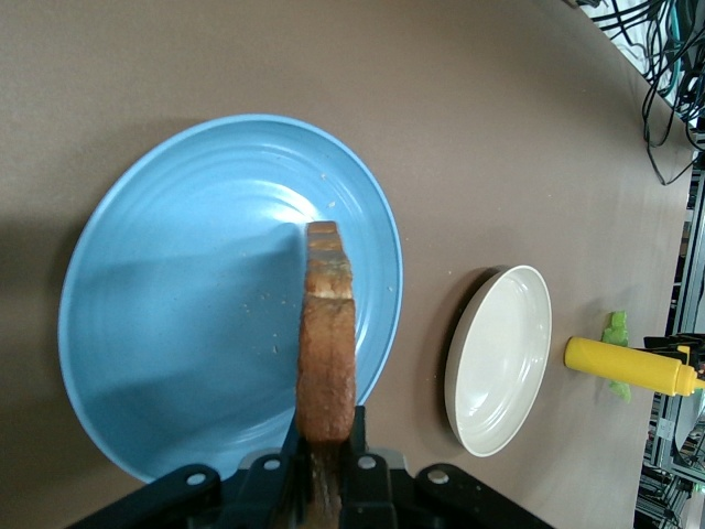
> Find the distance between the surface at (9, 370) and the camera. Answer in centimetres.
17.7 cm
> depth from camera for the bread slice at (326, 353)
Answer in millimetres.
128 mm
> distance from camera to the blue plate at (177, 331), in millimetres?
217 mm
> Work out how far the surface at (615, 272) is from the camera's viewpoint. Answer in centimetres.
77.8 cm
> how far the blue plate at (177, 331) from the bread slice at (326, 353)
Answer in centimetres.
12.1 cm
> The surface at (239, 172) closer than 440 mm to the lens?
yes
